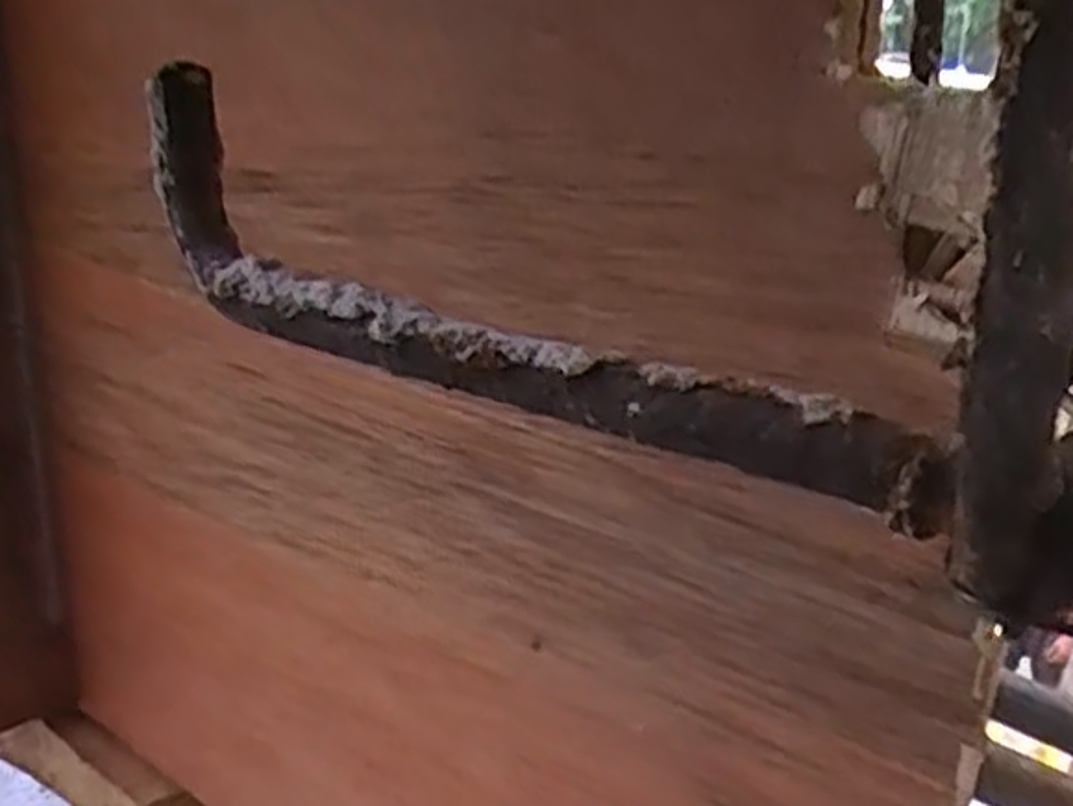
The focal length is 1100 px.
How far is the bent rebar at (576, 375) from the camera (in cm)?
14.7
